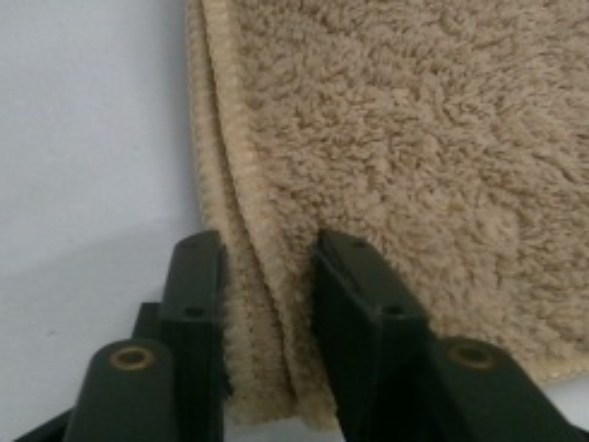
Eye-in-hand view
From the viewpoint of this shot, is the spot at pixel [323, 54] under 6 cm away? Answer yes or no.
no
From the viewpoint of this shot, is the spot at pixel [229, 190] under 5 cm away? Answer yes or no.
no
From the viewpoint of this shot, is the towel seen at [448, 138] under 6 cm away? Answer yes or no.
no
